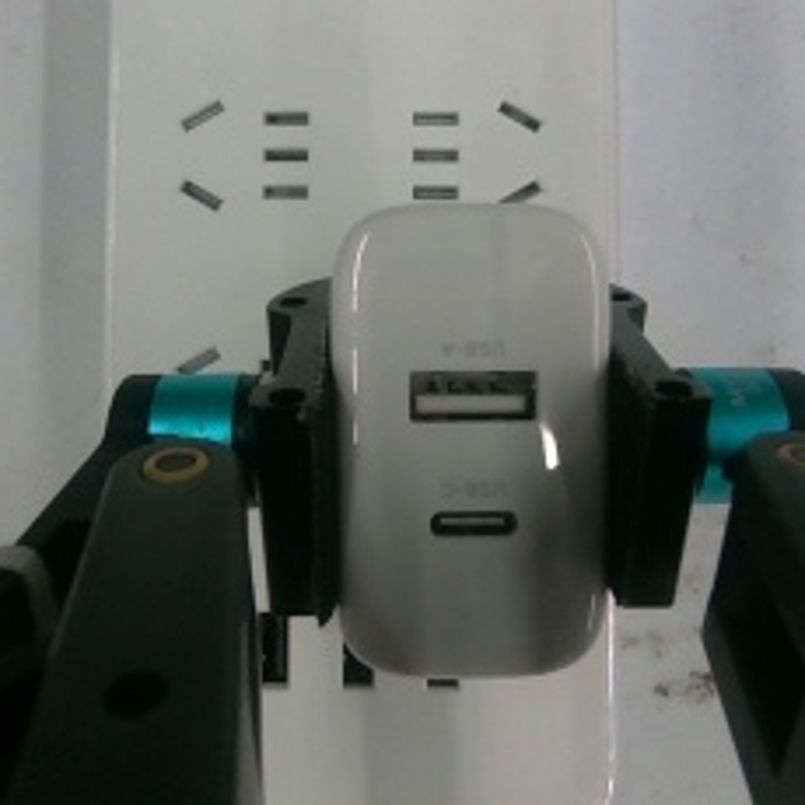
If a reach ended at the white plug adapter instead of the power strip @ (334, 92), which way must the arm go to fix it, right or left? Answer: Left
The arm nudges the white plug adapter directly toward the power strip. In which image direction does the white plug adapter move, right or left? Answer: Left
